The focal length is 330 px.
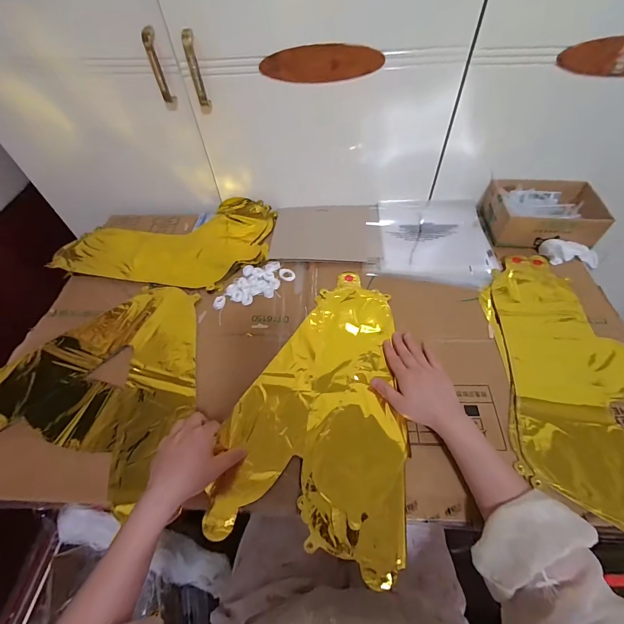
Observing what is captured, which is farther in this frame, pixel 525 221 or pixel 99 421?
pixel 525 221

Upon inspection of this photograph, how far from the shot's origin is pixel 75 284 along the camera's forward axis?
632 mm

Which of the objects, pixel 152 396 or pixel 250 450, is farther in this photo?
pixel 152 396

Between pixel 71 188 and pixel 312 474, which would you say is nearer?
pixel 312 474

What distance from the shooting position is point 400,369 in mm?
484

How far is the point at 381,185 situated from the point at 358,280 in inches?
10.01

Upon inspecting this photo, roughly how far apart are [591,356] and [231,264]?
622mm

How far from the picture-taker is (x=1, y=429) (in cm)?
46.9

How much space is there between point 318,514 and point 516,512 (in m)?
0.218

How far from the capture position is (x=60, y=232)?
2.879 ft

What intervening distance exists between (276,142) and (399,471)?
61.0cm

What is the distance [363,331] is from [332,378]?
0.097 m

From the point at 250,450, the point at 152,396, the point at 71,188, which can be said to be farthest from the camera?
the point at 71,188

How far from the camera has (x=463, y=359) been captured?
1.655 ft

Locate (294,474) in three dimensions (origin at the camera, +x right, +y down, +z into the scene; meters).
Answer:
(-0.022, 0.210, 0.425)

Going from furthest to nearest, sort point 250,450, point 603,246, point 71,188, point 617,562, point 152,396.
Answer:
point 603,246 → point 71,188 → point 617,562 → point 152,396 → point 250,450

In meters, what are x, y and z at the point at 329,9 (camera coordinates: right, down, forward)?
(0.030, -0.522, 0.564)

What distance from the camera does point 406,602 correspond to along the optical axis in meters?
0.430

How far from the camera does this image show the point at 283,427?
455 millimetres

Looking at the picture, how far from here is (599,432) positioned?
1.433ft

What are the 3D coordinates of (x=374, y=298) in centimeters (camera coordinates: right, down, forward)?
(11.0, -2.4, 58.0)

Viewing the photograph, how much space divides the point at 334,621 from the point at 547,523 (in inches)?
10.34

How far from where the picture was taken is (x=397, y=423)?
45.5 centimetres
